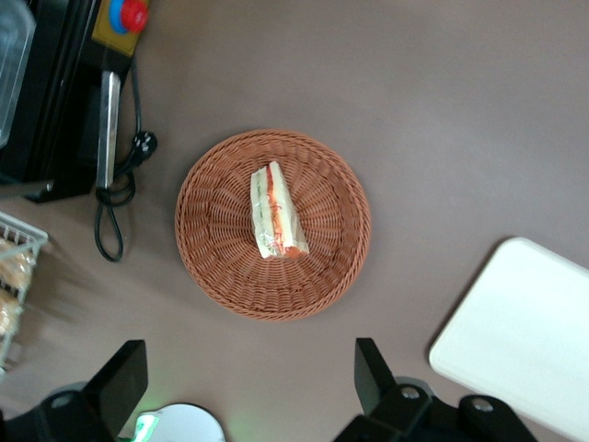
Quick one: depth of the basket located at (x=212, y=267) in centimeters?
In this image, the depth of the basket located at (x=212, y=267) is roughly 58.2 centimeters.
Which sits in front relative to the camera, pixel (x=262, y=378) or pixel (x=299, y=164)?
Of pixel (x=262, y=378) and pixel (x=299, y=164), the shallower in depth is pixel (x=299, y=164).
What's farther from the viewpoint: pixel (x=88, y=156) or pixel (x=73, y=35)?
Of pixel (x=88, y=156) and pixel (x=73, y=35), the one with the larger depth is pixel (x=88, y=156).
Determine the additional camera distance of pixel (x=541, y=76) over pixel (x=89, y=29). Use centimeters.
The additional distance from the camera to pixel (x=541, y=76), beyond pixel (x=89, y=29), is 8.8 centimeters.
Estimate the camera's range to pixel (x=352, y=113). Use centimeters.
The camera is separated from pixel (x=352, y=113) by 54.3 centimeters.
